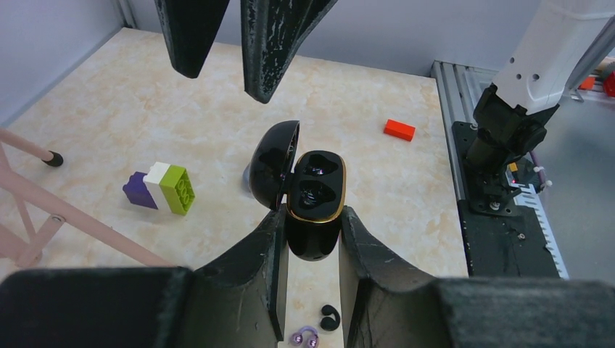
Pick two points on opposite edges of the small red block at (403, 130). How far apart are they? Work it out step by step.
Physical span ≈ 4.9 cm
Edge pixels: (386, 125), (413, 134)
Span in the image = √((413 - 386)² + (134 - 125)²) = 28 px
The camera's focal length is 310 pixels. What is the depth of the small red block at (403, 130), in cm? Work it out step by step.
Distance from the camera = focal length · physical span / span in the image = 310 · 4.9 / 28 = 54.2 cm
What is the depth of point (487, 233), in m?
0.44
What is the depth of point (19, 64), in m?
0.52
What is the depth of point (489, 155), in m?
0.46
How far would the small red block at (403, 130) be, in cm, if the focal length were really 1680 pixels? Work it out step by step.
Distance from the camera = focal length · physical span / span in the image = 1680 · 4.9 / 28 = 294.0 cm
